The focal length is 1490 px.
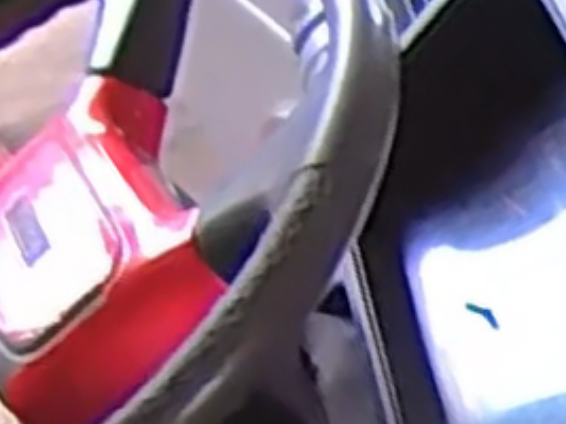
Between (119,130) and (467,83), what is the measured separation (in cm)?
21.9

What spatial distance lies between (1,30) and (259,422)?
0.825 feet

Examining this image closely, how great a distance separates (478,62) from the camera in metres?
0.844

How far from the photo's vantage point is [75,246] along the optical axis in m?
0.763

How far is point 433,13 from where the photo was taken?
83.4cm

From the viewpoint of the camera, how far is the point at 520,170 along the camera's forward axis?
0.839 m

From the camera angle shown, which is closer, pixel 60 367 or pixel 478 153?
pixel 60 367

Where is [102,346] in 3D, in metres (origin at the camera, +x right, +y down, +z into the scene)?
(-0.076, 0.057, 0.629)

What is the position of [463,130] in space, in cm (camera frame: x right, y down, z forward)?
(10.5, -4.8, 87.3)

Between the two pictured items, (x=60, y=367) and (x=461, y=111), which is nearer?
(x=60, y=367)

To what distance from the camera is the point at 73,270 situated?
0.775m

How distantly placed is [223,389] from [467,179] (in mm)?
356

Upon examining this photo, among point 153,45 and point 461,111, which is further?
point 461,111

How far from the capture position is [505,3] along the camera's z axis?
2.678ft

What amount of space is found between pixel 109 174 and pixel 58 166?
25 mm

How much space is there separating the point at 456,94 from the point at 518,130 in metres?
0.044

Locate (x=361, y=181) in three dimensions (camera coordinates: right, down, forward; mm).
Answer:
(30, -12, 568)

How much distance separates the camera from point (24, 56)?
272.2 centimetres

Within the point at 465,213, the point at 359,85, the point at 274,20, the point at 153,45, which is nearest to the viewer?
the point at 359,85

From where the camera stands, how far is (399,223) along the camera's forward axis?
88.8 centimetres

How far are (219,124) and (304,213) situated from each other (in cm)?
80.3

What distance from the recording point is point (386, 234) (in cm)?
89.6

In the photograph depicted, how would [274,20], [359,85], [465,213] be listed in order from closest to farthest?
1. [359,85]
2. [465,213]
3. [274,20]
